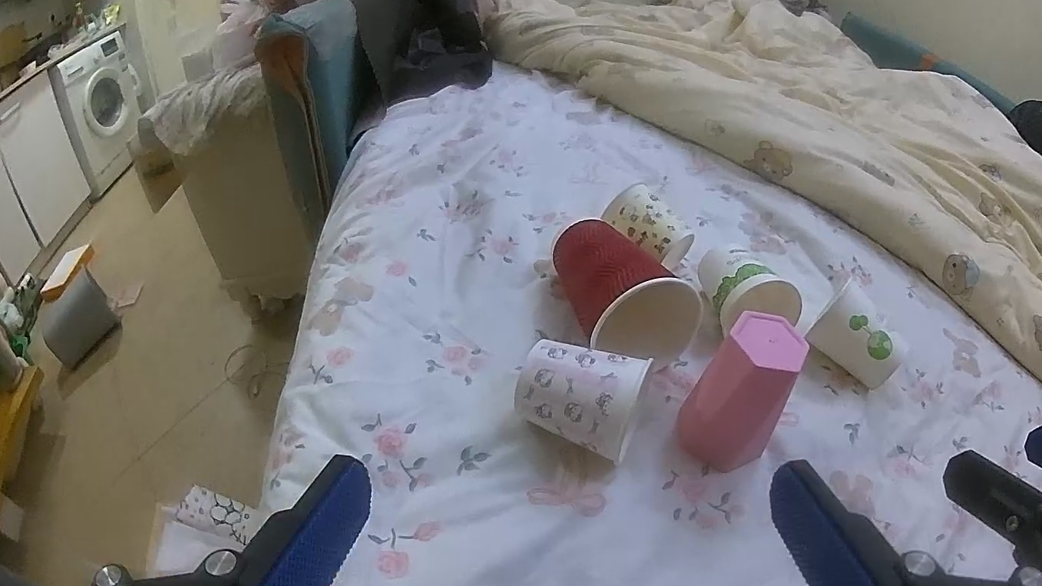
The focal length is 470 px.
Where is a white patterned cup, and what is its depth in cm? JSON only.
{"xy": [582, 402], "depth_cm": 26.8}
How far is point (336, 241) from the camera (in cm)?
42.0
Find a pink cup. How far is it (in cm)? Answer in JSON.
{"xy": [739, 391], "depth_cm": 26.2}
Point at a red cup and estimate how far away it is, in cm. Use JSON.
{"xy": [620, 287], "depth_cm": 30.7}
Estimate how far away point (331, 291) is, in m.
0.367
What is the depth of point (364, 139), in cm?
54.5
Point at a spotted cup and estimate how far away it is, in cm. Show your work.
Location: (651, 222)
Edge pixels: (615, 196), (688, 251)
Apparent size = √((688 - 615)² + (251 - 196)²) = 91 px
Physical size ≈ 8.3 cm
Depth = focal length × physical size / apparent size = 470 × 8.3 / 91 = 42.9 cm
